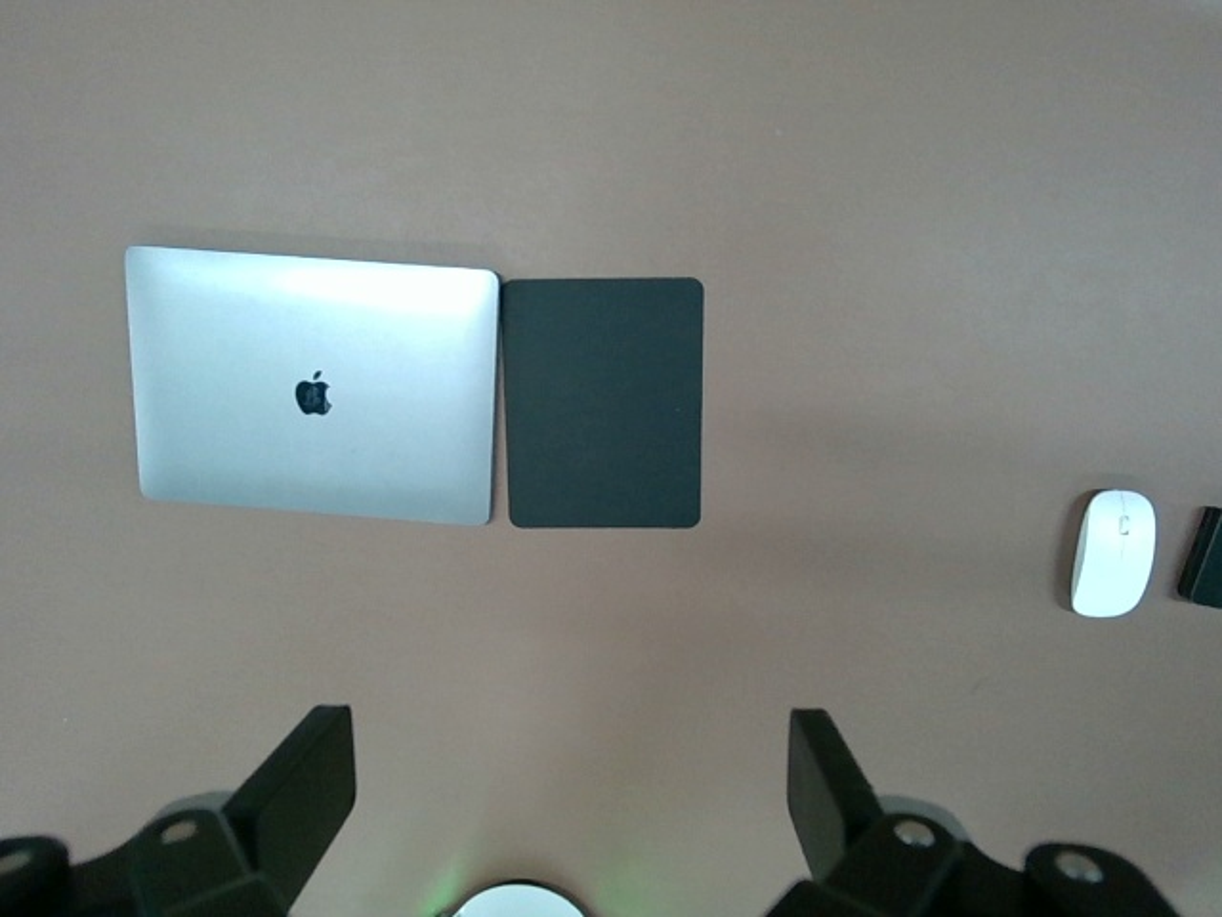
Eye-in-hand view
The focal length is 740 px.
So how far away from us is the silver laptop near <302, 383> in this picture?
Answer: approximately 612 mm
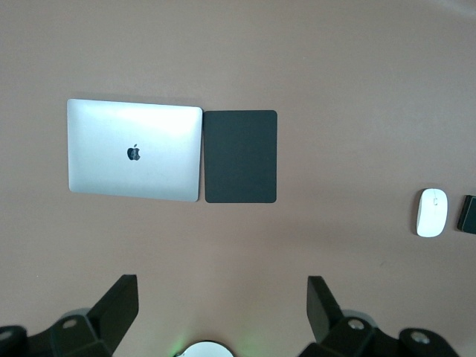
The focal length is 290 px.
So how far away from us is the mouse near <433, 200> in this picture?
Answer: approximately 634 mm
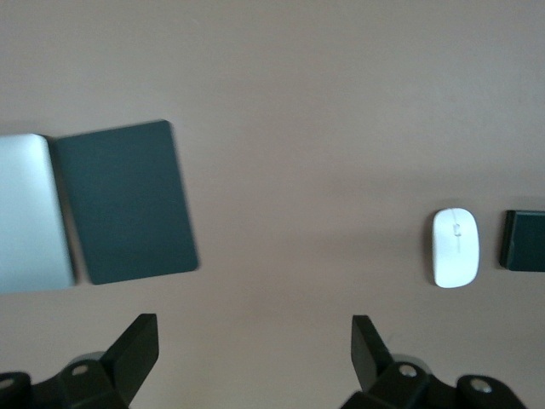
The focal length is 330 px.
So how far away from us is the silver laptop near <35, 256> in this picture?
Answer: approximately 450 mm
